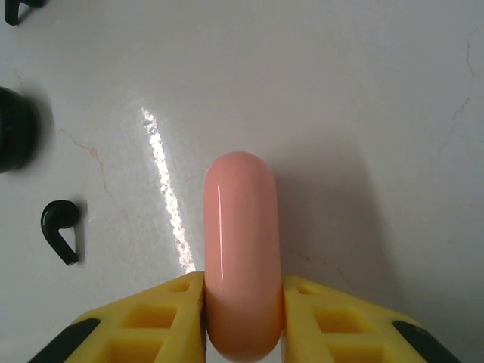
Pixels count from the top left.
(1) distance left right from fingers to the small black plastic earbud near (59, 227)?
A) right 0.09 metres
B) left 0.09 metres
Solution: B
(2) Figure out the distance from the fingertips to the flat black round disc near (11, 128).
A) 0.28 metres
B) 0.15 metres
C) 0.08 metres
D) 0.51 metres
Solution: B
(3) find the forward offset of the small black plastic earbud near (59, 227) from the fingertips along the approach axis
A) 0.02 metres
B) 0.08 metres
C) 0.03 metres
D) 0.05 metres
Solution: D
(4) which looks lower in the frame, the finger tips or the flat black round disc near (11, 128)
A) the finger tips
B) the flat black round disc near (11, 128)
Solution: A
